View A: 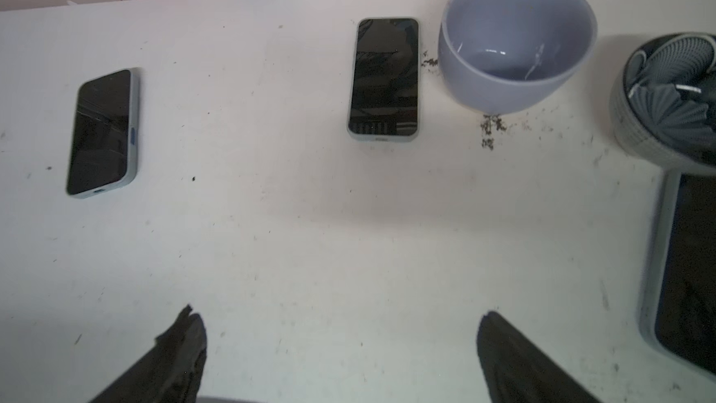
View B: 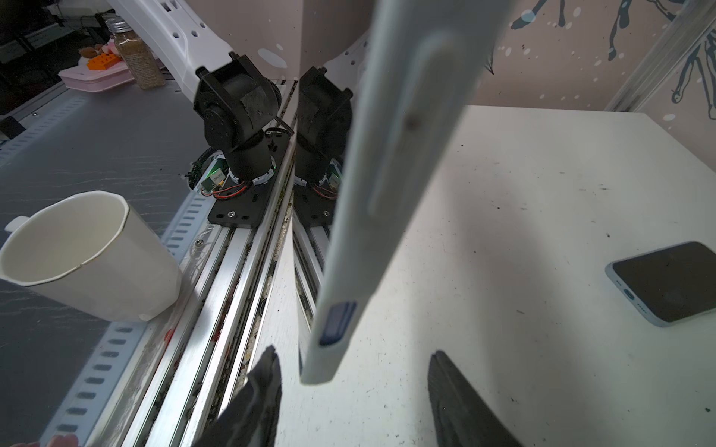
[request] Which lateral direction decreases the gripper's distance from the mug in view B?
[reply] Left.
